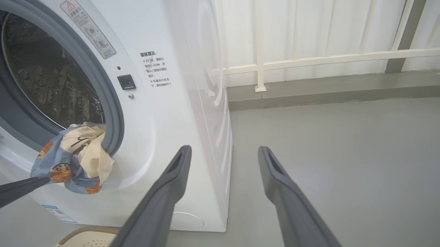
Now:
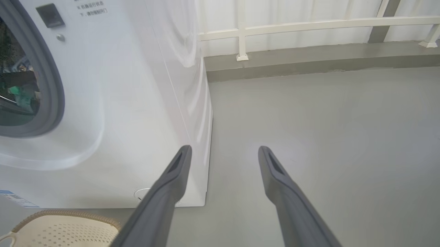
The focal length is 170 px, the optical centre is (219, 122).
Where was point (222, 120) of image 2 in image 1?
[241, 148]
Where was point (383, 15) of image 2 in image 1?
[398, 48]
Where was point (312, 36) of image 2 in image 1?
[328, 69]
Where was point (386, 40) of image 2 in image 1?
[404, 70]
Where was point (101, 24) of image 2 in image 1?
[165, 92]
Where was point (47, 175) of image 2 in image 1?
[94, 194]
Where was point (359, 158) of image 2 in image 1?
[378, 191]
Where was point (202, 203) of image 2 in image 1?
[223, 229]
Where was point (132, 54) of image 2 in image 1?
[183, 110]
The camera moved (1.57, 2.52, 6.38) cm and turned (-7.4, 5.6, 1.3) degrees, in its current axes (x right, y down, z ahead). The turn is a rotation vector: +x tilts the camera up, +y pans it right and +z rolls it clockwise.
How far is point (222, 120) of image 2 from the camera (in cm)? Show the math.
Match in image 1: (241, 148)
Lens distortion: small
Without the rotation = (241, 148) rotated by (7.4, -5.6, -1.3) degrees = (224, 125)
Disparity in y = 125 - 120 = 5 px, too small to triangulate
Depth ≈ 72.6 cm
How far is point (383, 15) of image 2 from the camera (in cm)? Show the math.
Match in image 1: (398, 48)
Lens distortion: too large to triangulate
Depth ≈ 87.5 cm
